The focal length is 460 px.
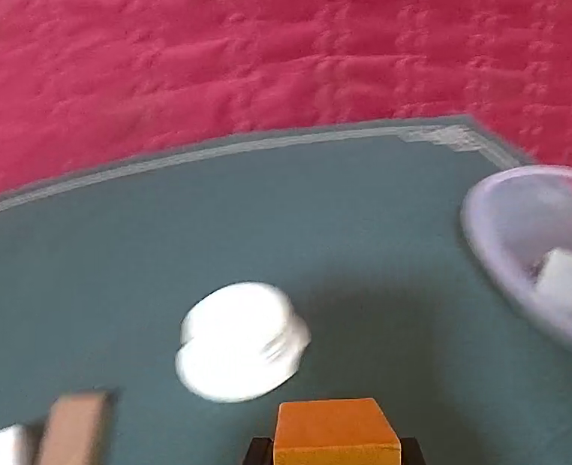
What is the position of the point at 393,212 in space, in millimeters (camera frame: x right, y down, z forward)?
(83, -16, 354)

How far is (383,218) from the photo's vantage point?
0.345 m

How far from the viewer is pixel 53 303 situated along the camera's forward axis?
29.0cm

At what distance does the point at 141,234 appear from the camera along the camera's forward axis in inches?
13.77

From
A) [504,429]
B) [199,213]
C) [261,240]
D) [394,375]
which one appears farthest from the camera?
[199,213]

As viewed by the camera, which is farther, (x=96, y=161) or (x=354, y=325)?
(x=96, y=161)

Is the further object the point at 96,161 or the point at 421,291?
the point at 96,161

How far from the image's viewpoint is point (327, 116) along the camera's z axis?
0.536 metres

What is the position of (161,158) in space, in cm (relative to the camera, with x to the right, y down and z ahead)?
(-13.1, -8.2, 47.7)

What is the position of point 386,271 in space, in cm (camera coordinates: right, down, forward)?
(6.5, 2.5, 29.2)

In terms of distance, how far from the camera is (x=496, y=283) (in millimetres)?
276

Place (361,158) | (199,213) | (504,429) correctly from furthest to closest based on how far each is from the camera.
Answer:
(361,158), (199,213), (504,429)

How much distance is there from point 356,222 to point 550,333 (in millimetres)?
161

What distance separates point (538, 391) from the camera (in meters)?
0.201

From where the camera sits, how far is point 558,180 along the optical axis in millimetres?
344

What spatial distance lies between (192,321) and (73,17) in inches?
14.86

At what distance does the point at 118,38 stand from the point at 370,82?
28.9 centimetres

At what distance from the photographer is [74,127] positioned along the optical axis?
1.527ft

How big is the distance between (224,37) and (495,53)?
34.2cm

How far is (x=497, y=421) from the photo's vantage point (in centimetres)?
18.9

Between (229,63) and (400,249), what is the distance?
0.978ft

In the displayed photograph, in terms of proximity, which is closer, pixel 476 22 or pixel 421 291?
pixel 421 291
